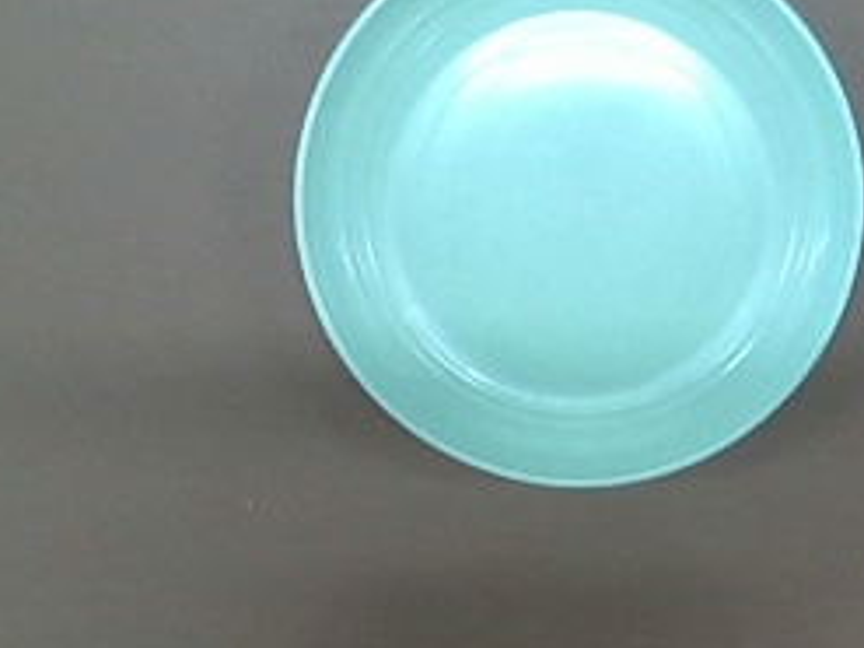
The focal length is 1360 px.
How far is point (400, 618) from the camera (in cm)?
52.9
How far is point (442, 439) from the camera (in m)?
0.49
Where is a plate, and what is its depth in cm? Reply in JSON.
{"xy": [578, 166], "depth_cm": 48.8}
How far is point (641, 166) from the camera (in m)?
0.49
